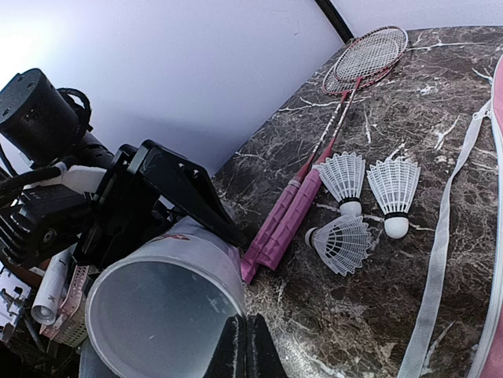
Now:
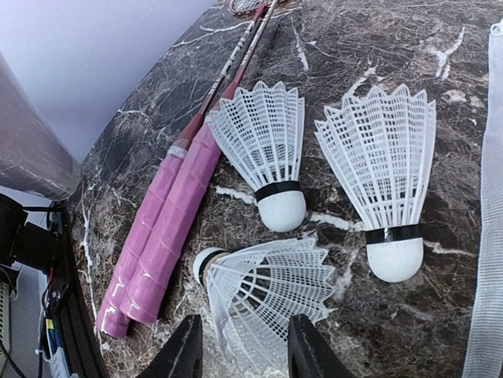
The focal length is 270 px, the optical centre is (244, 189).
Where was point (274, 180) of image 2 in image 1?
[348, 196]
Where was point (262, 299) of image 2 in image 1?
[338, 252]
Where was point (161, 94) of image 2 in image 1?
[275, 146]
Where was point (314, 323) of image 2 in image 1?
[361, 260]
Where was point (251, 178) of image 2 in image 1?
[337, 195]
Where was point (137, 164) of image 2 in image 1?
[259, 190]
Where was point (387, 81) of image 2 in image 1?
[409, 151]
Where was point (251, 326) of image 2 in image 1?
[333, 263]
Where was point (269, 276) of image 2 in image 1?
[342, 241]
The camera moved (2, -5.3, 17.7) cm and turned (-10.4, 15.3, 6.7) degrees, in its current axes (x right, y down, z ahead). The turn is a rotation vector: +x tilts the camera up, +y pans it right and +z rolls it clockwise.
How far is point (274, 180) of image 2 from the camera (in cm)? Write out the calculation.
Same point in image 1: (348, 196)
Lens distortion: too large to triangulate
Estimated depth ≈ 14.4 cm
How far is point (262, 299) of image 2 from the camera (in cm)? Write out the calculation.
Same point in image 1: (338, 252)
Lens distortion: too large to triangulate
Estimated depth ≈ 14.4 cm
